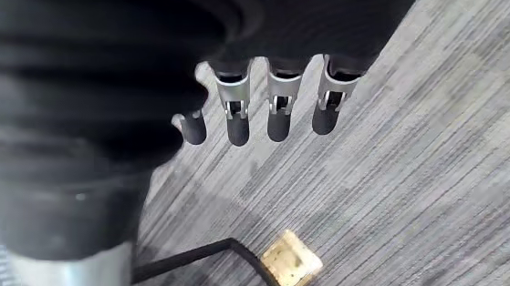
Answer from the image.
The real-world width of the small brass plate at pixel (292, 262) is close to 107 millimetres.
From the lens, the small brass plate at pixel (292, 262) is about 579 millimetres away.
